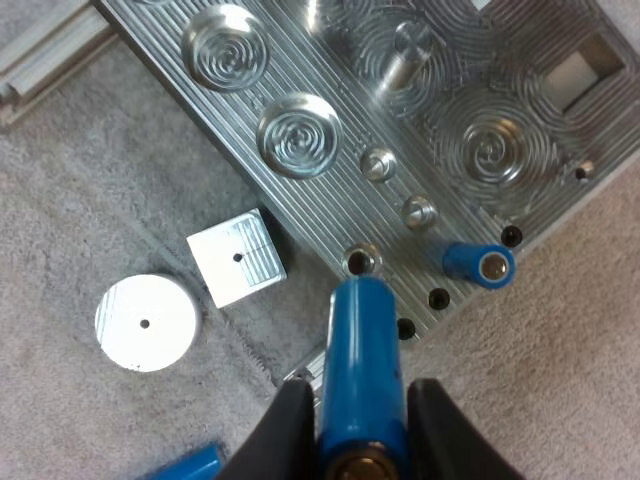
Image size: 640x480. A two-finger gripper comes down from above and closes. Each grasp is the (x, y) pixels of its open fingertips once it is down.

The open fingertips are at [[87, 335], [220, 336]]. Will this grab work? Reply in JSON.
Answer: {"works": true}

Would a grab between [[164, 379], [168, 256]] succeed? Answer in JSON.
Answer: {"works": true}

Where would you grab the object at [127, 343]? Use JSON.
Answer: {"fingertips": [[116, 262], [191, 371]]}

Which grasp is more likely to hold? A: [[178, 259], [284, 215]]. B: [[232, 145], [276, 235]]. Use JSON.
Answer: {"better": "A", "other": "finger_hits_object"}

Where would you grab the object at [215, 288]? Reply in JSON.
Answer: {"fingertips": [[172, 206], [296, 313]]}

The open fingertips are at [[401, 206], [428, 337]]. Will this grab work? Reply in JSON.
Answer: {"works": false, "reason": "misses"}

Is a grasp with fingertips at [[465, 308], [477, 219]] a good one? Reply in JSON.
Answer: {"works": true}

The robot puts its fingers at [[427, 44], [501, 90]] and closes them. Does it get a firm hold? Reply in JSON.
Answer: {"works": false, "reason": "finger_hits_object"}

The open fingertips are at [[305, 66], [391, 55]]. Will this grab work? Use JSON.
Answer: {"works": false, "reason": "finger_hits_object"}

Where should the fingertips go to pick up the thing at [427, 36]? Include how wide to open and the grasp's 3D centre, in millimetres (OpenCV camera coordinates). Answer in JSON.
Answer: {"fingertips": [[363, 39], [436, 88]], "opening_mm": 39, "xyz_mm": [32, -83, 273]}

